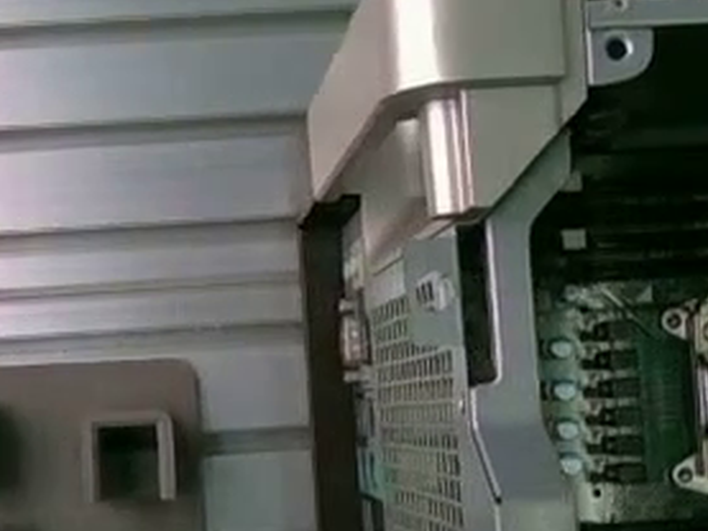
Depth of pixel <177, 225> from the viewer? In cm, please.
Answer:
38.3 cm
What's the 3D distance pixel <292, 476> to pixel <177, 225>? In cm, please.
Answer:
10.4 cm
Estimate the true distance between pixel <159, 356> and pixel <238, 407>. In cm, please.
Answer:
3.5 cm
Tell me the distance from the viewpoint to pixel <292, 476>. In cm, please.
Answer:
37.6 cm
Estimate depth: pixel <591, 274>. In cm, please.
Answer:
38.6 cm
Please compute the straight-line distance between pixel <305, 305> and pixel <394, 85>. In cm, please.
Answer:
15.1 cm
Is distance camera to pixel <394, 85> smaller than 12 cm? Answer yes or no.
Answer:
no
